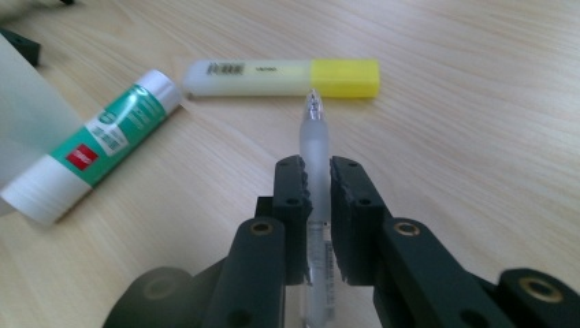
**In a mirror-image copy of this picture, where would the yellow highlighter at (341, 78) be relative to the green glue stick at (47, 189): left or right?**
left

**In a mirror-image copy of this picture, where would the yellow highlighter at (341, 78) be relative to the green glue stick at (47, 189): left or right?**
left

